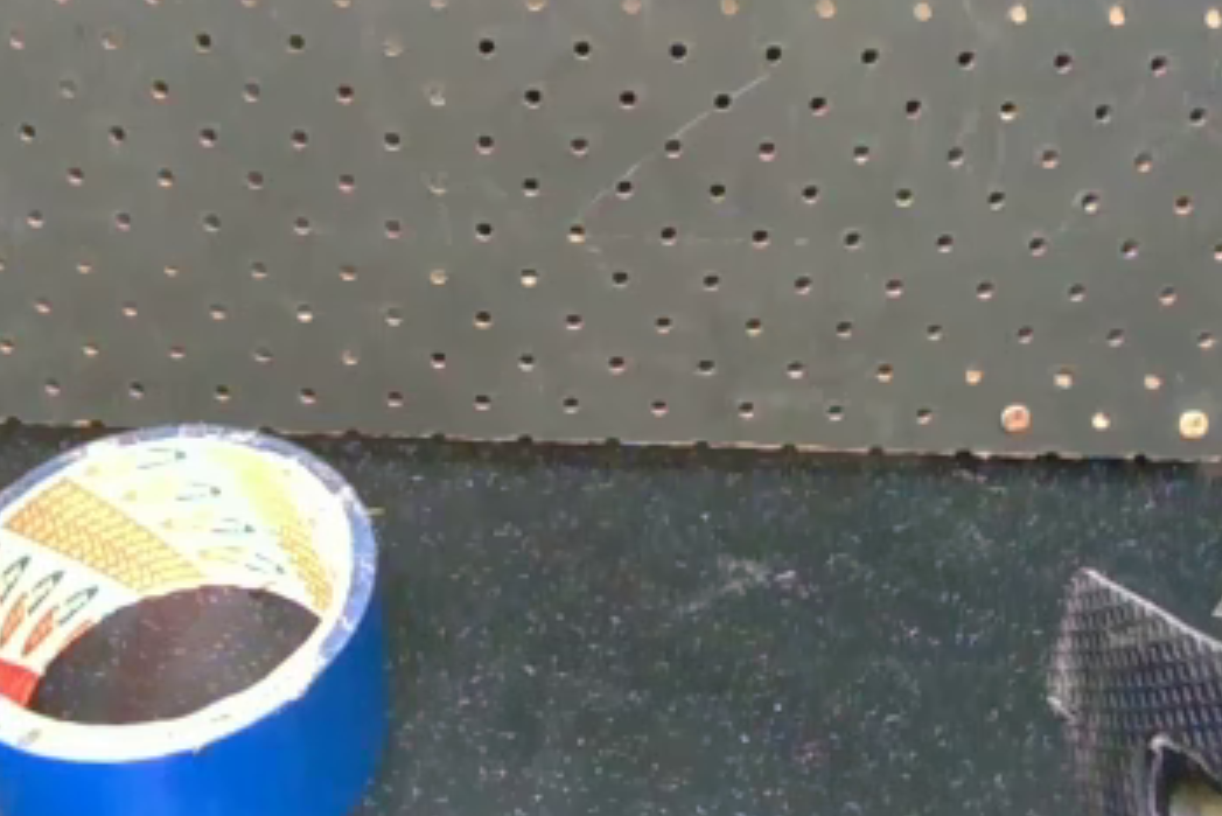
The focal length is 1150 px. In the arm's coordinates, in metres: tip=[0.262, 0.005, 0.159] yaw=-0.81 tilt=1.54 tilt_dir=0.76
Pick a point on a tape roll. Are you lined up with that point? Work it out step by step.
Tape roll: pixel (166, 562)
Going straight down, the gripper lands: below the image
Error right in the image ≈ -0.089 m
Error up in the image ≈ 0.131 m
Image right, in the arm's axes = (cos(yaw), sin(yaw)) = (cos(-0.81), sin(-0.81)) = (0.689, -0.724)
Image up, in the arm's axes = (-sin(yaw), cos(yaw)) = (0.724, 0.689)
Move = error right * image right + error up * image up = -0.089 * (0.689, -0.724) + 0.131 * (0.724, 0.689) = (0.034, 0.155) m
Goal = tip + move = (0.262, 0.005) + (0.034, 0.155) = (0.296, 0.160) m
Length of the move = sqrt(0.034^2 + 0.155^2) = 0.159 m
Lined up (within 0.02 m)? 0.159 >= 0.02, so no
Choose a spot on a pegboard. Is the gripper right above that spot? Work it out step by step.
Pegboard: pixel (852, 26)
Going straight down, the gripper lands: below the image
Error right in the image ≈ 0.082 m
Error up in the image ≈ 0.218 m
Image right, in the arm's axes = (cos(yaw), sin(yaw)) = (cos(-0.81), sin(-0.81)) = (0.689, -0.724)
Image up, in the arm's axes = (-sin(yaw), cos(yaw)) = (0.724, 0.689)
Move = error right * image right + error up * image up = 0.082 * (0.689, -0.724) + 0.218 * (0.724, 0.689) = (0.214, 0.091) m
Goal = tip + move = (0.262, 0.005) + (0.214, 0.091) = (0.476, 0.096) m
Length of the move = sqrt(0.214^2 + 0.091^2) = 0.233 m
Lined up (within 0.02 m)? 0.233 >= 0.02, so no
